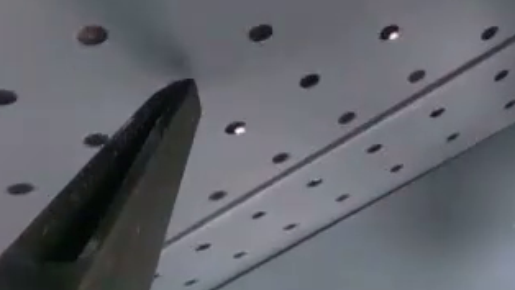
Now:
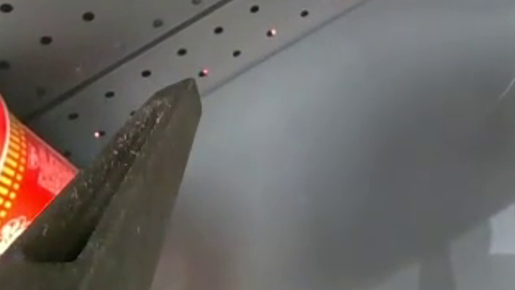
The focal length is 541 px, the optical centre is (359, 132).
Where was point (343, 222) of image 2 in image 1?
out of view
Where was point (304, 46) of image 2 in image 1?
[280, 289]
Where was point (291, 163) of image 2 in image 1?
out of view
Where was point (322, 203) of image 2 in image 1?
out of view
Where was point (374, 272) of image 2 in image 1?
out of view
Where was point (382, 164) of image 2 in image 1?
out of view
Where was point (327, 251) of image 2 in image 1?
out of view
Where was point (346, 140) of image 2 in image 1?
out of view
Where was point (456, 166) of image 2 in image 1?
out of view
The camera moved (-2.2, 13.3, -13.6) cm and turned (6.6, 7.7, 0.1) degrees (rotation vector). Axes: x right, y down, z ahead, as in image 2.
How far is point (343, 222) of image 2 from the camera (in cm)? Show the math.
Same point in image 1: out of view, so can't triangulate
Depth ≈ 26.8 cm
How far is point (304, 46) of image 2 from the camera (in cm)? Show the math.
Same point in image 1: (280, 289)
Lens distortion: small
With the camera's turn undone = (280, 289) rotated by (-6.6, -7.7, -0.1) degrees = (199, 366)
Parallax in y = 366 - 46 = 320 px
Pixels from centre = 366 - 132 = 234 px
Depth = (focal length × move down - pixels from centre × move ahead) / parallax = (541 × 13.3 - 234 × (-13.6)) / 320 = (7195.3 - (-3182.4)) / 320 = 10377.7 / 320 = 32.4 cm
